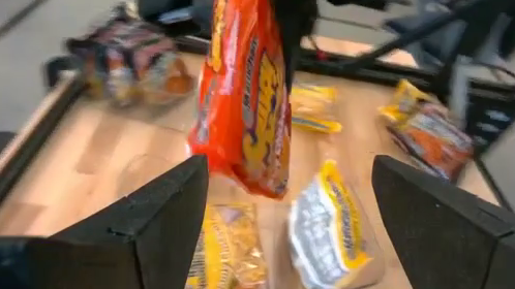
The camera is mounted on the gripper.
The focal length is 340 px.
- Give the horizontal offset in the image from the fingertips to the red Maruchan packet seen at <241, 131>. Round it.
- 0.02 m left
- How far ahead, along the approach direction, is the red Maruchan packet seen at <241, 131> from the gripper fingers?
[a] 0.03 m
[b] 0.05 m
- [b]
